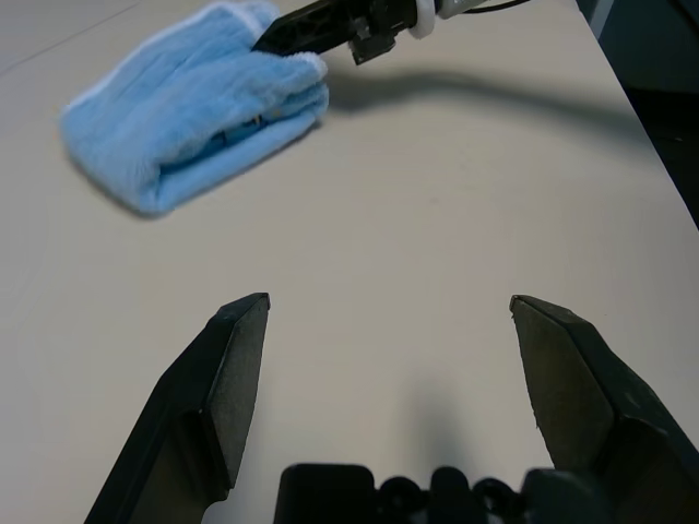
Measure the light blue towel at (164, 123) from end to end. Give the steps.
Physical size ≈ 14.9 cm
Endpoints: (86, 172), (276, 55)
Size in pixels = √((276 − 86)² + (172 − 55)²) = 223 px
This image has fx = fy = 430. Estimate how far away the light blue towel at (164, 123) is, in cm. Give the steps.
Distance from the camera = focal length × physical size / size in pixels = 430 × 14.9 / 223 = 28.7 cm
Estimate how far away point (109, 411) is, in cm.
17.5
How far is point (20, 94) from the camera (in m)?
0.396
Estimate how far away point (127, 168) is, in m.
0.260
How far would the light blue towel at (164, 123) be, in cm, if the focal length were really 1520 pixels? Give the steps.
Distance from the camera = focal length × physical size / size in pixels = 1520 × 14.9 / 223 = 101.6 cm
